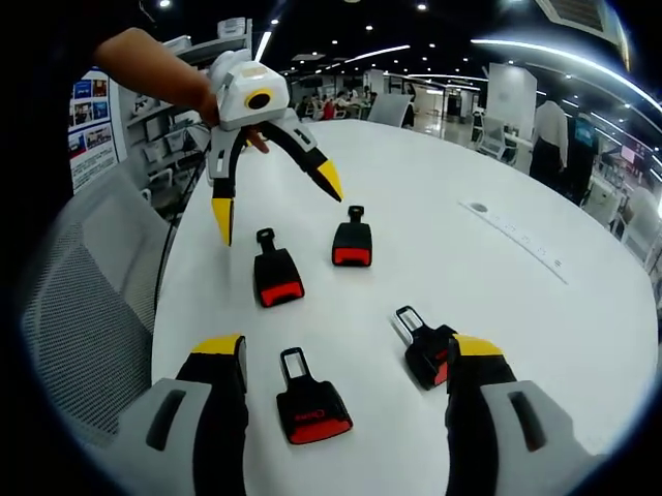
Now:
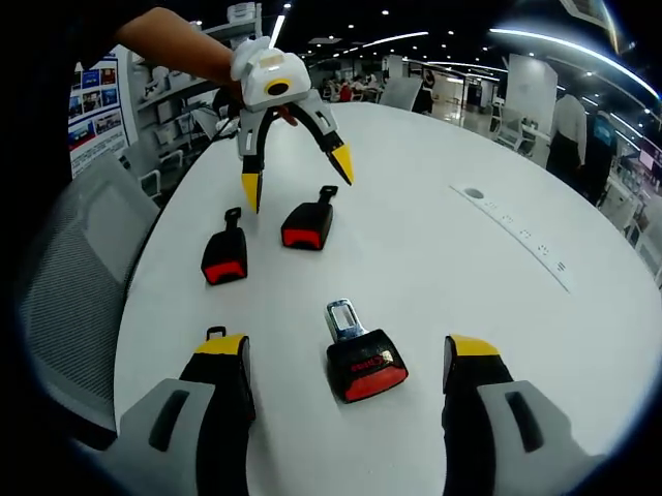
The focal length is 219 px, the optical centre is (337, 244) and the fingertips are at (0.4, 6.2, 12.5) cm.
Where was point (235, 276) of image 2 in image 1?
[292, 297]
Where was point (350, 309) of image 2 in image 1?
[415, 313]
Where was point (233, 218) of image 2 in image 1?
[266, 239]
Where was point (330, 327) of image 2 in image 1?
[396, 330]
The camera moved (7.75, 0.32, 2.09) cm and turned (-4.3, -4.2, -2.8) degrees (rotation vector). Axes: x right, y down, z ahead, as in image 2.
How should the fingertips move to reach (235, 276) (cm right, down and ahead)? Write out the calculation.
In image 1: (292, 297)
Lens distortion: too large to triangulate
Estimated depth ≈ 22.1 cm
Right of the camera ≈ -11.2 cm
Down from the camera ≈ 3.5 cm
Offset = (right, down, depth) - fingertips = (-11.2, 3.5, 22.1) - (0.4, 6.2, 12.5) = (-11.6, -2.7, 9.6) cm
Between the fingers? no
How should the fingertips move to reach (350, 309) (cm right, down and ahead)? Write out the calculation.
In image 1: (415, 313)
Lens distortion: too large to triangulate
Estimated depth ≈ 19.0 cm
Right of the camera ≈ 1.2 cm
Down from the camera ≈ 5.8 cm
Offset = (right, down, depth) - fingertips = (1.2, 5.8, 19.0) - (0.4, 6.2, 12.5) = (0.8, -0.4, 6.5) cm
Between the fingers? no
